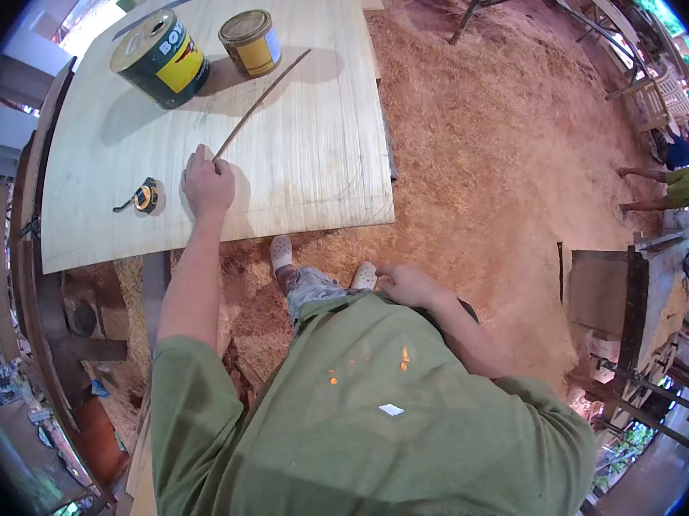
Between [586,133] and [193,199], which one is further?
[586,133]

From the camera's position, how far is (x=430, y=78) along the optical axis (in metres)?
1.296

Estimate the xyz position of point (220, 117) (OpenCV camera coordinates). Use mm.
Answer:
(-261, -295, 455)

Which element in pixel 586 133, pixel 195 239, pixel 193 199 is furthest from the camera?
pixel 586 133

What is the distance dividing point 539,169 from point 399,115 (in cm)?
95.3

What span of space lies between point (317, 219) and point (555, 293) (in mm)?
1596

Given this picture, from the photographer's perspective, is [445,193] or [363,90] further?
[445,193]

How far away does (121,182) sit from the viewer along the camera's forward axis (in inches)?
17.70

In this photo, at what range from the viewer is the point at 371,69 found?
45.3 cm

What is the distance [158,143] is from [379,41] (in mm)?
1548

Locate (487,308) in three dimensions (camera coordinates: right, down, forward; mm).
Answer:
(785, 280, 1285)

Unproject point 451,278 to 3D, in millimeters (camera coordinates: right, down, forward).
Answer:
(560, 106, 1306)

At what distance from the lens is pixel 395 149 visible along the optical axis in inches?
52.42

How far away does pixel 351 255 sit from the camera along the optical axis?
1322 millimetres

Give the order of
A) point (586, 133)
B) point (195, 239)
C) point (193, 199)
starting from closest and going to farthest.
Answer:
point (195, 239), point (193, 199), point (586, 133)

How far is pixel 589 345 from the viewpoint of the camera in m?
1.040

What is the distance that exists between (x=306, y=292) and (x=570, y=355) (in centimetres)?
163.6

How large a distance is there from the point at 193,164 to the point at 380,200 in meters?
0.357

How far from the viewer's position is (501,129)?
1.291m

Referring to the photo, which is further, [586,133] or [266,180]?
[586,133]

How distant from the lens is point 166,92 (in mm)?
390

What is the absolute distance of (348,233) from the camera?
133.2 cm

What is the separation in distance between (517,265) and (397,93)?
1222 mm
